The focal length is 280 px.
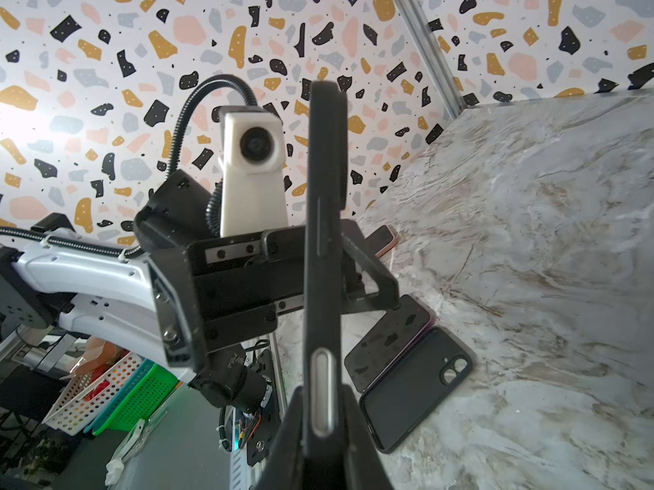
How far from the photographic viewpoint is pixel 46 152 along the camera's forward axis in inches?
22.43

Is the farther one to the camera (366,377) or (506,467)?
(366,377)

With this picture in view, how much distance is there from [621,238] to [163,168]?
2.615 feet

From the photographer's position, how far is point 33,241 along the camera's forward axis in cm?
31.7

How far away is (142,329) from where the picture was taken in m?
0.40

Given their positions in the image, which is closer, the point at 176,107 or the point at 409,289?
the point at 409,289

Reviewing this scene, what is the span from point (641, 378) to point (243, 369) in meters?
0.49

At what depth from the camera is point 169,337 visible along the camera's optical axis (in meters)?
0.16

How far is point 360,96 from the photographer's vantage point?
0.70 meters

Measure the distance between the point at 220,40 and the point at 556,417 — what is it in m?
0.79

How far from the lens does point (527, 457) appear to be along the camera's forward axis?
0.25m

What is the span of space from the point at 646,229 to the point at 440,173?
0.35 meters

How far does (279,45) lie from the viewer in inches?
24.55

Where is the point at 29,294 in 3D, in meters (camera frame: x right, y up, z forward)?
(-0.354, -0.055, 0.321)

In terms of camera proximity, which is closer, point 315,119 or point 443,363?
point 315,119

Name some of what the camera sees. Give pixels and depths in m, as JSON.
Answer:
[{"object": "phone", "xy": [325, 254], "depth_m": 0.076}]

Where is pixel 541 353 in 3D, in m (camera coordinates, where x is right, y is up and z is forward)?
(0.221, -0.104, 0.289)

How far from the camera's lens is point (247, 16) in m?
0.59
